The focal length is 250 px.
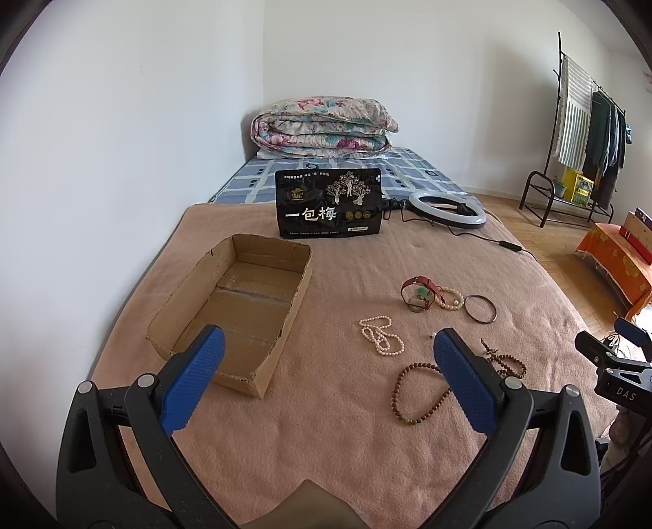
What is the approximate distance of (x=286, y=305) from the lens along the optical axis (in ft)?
1.276

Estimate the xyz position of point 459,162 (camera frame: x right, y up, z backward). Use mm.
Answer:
(1054, 749, -1693)

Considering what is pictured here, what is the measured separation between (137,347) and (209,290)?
0.545 ft

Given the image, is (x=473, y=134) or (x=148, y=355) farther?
(x=473, y=134)

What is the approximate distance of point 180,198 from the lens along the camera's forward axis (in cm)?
60.8

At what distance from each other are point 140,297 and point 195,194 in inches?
16.68

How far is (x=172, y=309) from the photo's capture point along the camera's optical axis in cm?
31.3

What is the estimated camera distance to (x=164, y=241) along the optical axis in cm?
54.0

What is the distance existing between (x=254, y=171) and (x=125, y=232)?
0.740 metres

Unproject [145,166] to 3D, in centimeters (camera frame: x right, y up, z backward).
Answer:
(-40.9, 20.5, -43.2)

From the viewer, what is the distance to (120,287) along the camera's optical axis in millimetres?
367

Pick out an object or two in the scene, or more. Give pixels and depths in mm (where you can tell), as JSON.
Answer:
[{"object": "white pearl necklace", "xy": [381, 337]}, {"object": "dark bangle", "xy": [481, 309]}, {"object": "folded quilt", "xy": [322, 128], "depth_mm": 1142}, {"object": "black snack bag", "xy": [329, 204], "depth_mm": 546}, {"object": "long brown bead string", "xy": [412, 393]}, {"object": "empty cardboard box", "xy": [241, 305], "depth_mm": 384}]

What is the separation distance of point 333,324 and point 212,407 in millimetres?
212

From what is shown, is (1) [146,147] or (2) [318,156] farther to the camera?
(2) [318,156]

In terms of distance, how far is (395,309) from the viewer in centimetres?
39.4

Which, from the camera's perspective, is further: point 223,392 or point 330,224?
point 330,224

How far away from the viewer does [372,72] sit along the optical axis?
52.15 inches

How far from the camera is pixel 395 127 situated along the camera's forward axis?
114.9 cm
